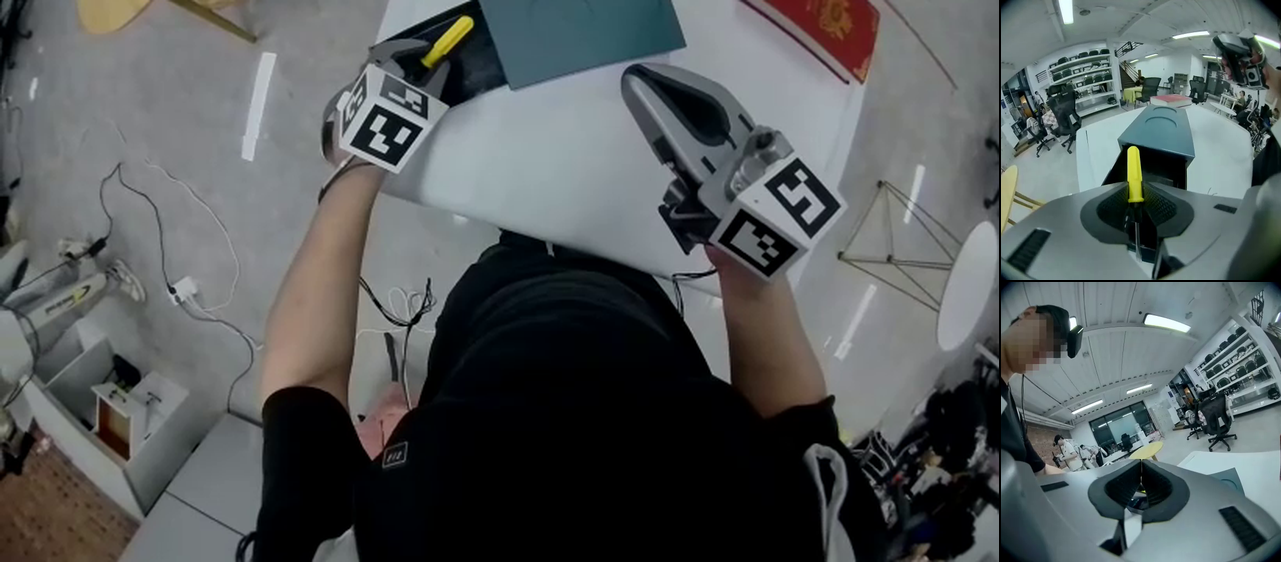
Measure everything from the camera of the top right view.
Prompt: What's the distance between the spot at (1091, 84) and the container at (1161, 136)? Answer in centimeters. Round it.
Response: 302 centimeters.

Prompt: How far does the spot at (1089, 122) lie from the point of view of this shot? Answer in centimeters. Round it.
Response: 226 centimeters.

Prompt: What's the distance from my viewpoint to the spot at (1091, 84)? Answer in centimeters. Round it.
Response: 207 centimeters.

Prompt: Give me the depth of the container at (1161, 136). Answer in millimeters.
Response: 173 millimeters.

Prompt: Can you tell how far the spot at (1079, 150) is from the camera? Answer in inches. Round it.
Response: 10 inches.

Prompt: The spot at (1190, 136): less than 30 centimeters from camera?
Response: Yes.

